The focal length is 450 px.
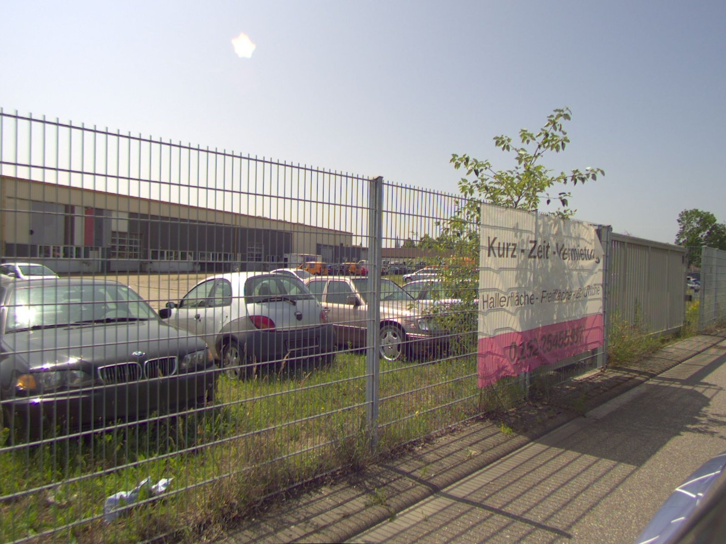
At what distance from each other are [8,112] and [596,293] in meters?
6.87

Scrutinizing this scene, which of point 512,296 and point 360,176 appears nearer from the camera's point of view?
point 360,176

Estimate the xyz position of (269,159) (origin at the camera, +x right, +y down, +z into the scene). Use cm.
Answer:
(-59, -68, 278)

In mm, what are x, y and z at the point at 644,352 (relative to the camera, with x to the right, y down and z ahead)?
(4726, 1310, 8014)

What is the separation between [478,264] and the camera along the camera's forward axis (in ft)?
14.3

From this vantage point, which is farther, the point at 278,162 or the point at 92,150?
the point at 278,162

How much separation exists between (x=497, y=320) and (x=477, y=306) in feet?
0.81

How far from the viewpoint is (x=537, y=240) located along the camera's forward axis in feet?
16.9

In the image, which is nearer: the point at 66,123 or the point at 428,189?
the point at 66,123

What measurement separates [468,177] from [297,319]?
2.85 meters

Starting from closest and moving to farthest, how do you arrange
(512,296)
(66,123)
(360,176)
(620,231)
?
(66,123) < (360,176) < (512,296) < (620,231)

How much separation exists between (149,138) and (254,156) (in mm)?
617

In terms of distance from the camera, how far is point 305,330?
588 cm

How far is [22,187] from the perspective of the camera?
126 feet

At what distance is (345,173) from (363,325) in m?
4.59

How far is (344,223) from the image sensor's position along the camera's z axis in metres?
3.12

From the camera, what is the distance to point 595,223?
661cm

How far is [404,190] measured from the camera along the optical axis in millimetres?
3380

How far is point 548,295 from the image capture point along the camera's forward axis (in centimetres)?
545

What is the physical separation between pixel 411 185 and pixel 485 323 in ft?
5.43

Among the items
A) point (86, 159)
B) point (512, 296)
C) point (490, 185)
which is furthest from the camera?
point (490, 185)

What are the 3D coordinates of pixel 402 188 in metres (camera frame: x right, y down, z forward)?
(0.30, -0.63, 3.53)

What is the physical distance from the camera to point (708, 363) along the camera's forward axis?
7823 mm
